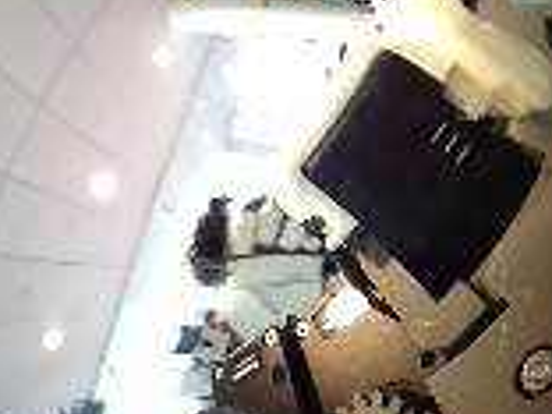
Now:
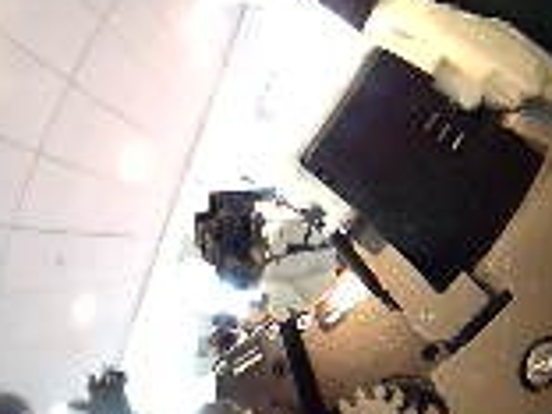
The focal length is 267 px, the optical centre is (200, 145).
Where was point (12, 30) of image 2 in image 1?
out of view
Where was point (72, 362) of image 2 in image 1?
[42, 396]
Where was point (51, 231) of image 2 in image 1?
[18, 258]
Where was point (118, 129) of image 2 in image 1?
[88, 154]
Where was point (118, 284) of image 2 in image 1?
[89, 315]
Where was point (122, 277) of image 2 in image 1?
[92, 308]
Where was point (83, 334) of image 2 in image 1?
[52, 366]
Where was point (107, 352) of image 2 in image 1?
[78, 385]
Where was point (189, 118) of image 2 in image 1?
[159, 145]
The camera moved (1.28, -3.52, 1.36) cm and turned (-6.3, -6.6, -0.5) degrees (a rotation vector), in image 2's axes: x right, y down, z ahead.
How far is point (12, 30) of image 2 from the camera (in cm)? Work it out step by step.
Match in image 1: out of view, so can't triangulate
Estimated depth ≈ 133.5 cm
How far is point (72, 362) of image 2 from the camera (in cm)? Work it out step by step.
Match in image 1: (42, 396)
Lens distortion: too large to triangulate
Estimated depth ≈ 209.5 cm
